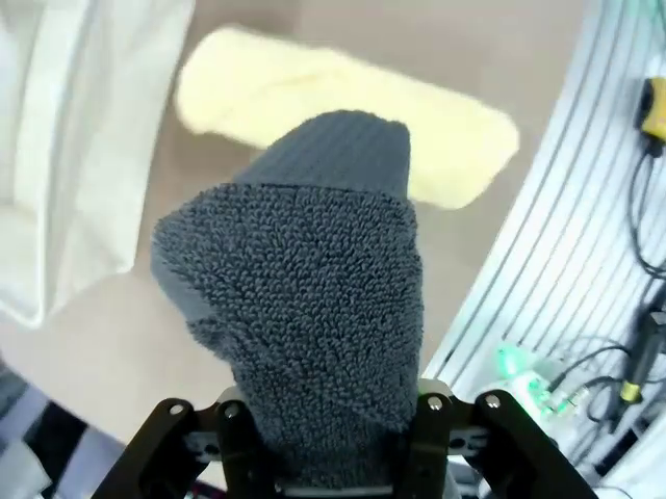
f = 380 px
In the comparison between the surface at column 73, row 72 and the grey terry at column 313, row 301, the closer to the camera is the grey terry at column 313, row 301.
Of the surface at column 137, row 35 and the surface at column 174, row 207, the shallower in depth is the surface at column 137, row 35.
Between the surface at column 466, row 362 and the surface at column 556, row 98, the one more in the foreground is the surface at column 556, row 98.
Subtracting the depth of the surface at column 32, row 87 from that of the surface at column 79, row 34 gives -13 centimeters.
